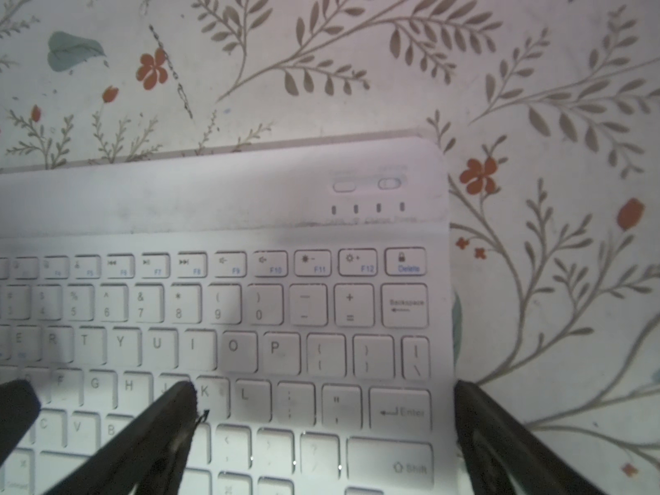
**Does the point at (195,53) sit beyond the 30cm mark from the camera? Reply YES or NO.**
NO

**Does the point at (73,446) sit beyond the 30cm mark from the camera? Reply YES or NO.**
NO

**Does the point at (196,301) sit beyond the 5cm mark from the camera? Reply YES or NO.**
YES

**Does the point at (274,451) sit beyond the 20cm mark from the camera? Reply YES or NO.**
NO

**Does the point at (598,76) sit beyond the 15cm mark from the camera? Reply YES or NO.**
NO

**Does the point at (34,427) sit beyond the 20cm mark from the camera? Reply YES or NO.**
NO

